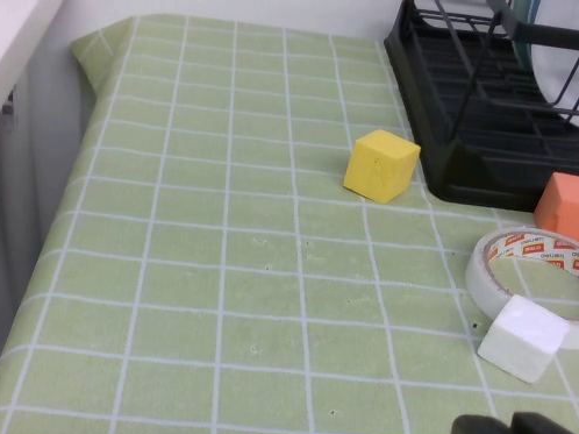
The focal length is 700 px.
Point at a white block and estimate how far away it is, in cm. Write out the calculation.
Position in the image: (526, 336)
Endpoints: (505, 370), (542, 308)
Size in the image = sqrt((542 - 505)**2 + (370 - 308)**2) = 72 px
Real size ~ 3.9 cm
Depth = focal length * real size / size in the image = 700 * 3.9 / 72 = 37.9 cm
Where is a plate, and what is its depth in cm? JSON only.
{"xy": [554, 64], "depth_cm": 60.8}
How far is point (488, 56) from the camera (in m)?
0.72
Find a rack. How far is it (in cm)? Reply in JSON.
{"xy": [494, 140], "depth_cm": 58.5}
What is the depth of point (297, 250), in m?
0.46
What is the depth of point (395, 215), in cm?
50.7
